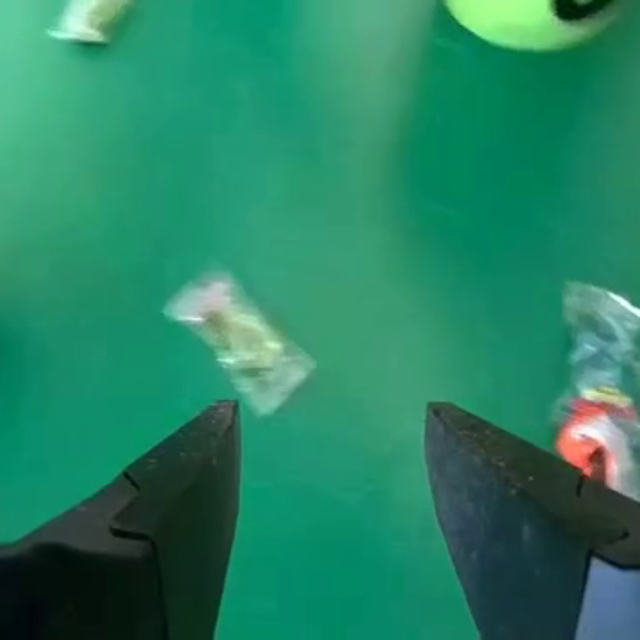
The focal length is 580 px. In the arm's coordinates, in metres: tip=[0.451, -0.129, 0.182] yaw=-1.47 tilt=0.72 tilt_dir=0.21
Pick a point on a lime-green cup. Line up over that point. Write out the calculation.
Lime-green cup: pixel (539, 25)
Going straight down, the gripper lands at: (341, 498)
Gap right in the picture: about 0.121 m
Gap up in the picture: about 0.250 m
Picture right, in the arm's axes = (cos(yaw), sin(yaw)) = (cos(-1.47), sin(-1.47)) = (0.101, -0.995)
Picture up, in the arm's axes = (-sin(yaw), cos(yaw)) = (0.995, 0.101)
Move = gap right * picture right + gap up * picture up = 0.121 * (0.101, -0.995) + 0.250 * (0.995, 0.101) = (0.261, -0.095) m
Target = tip + move = (0.451, -0.129) + (0.261, -0.095) = (0.712, -0.224) m
Length of the move = sqrt(0.261^2 + (-0.095)^2) = 0.278 m
Lined up before moving (within 0.02 m)? 0.278 >= 0.02, so no
